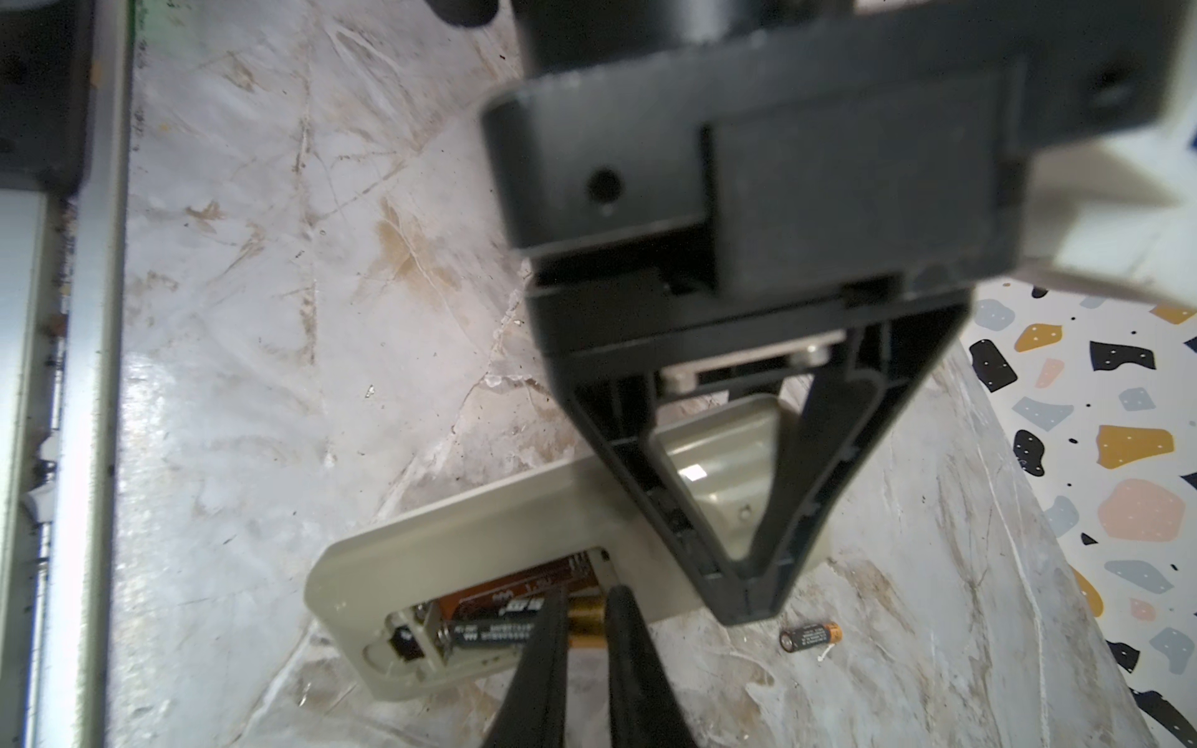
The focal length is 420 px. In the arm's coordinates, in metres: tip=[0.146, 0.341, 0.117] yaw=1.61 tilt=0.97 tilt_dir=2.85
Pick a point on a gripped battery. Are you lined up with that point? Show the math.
Gripped battery: pixel (493, 631)
Going straight down, the gripper lands at: (569, 608)
Offset right in the image ≈ -0.014 m
Offset up in the image ≈ -0.005 m
Image right, in the arm's axes = (cos(yaw), sin(yaw)) = (cos(1.61), sin(1.61)) = (-0.039, 0.999)
Image up, in the arm's axes = (-sin(yaw), cos(yaw)) = (-0.999, -0.039)
Move = offset right × image right + offset up × image up = -0.014 × (-0.039, 0.999) + (-0.005) × (-0.999, -0.039) = (0.006, -0.014) m
Goal = tip + move = (0.146, 0.341) + (0.006, -0.014) = (0.152, 0.327) m
Length of the move = √(0.006² + (-0.014)²) = 0.015 m
Lined up (within 0.02 m)? 0.015 < 0.02, so yes
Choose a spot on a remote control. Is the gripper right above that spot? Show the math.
Remote control: pixel (466, 524)
Going straight down, the gripper lands at: (569, 608)
Offset right in the image ≈ -0.026 m
Offset up in the image ≈ 0.016 m
Image right, in the arm's axes = (cos(yaw), sin(yaw)) = (cos(1.61), sin(1.61)) = (-0.039, 0.999)
Image up, in the arm's axes = (-sin(yaw), cos(yaw)) = (-0.999, -0.039)
Move = offset right × image right + offset up × image up = -0.026 × (-0.039, 0.999) + 0.016 × (-0.999, -0.039) = (-0.015, -0.027) m
Goal = tip + move = (0.146, 0.341) + (-0.015, -0.027) = (0.131, 0.314) m
Length of the move = √((-0.015)² + (-0.027)²) = 0.031 m
Lined up (within 0.02 m)? 0.031 ≥ 0.02, so no
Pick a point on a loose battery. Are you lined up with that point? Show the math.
Loose battery: pixel (809, 637)
Going straight down, the gripper lands at: (569, 608)
Offset right in the image ≈ 0.189 m
Offset up in the image ≈ -0.025 m
Image right, in the arm's axes = (cos(yaw), sin(yaw)) = (cos(1.61), sin(1.61)) = (-0.039, 0.999)
Image up, in the arm's axes = (-sin(yaw), cos(yaw)) = (-0.999, -0.039)
Move = offset right × image right + offset up × image up = 0.189 × (-0.039, 0.999) + (-0.025) × (-0.999, -0.039) = (0.018, 0.190) m
Goal = tip + move = (0.146, 0.341) + (0.018, 0.190) = (0.164, 0.531) m
Length of the move = √(0.018² + 0.190²) = 0.191 m
Lined up (within 0.02 m)? 0.191 ≥ 0.02, so no
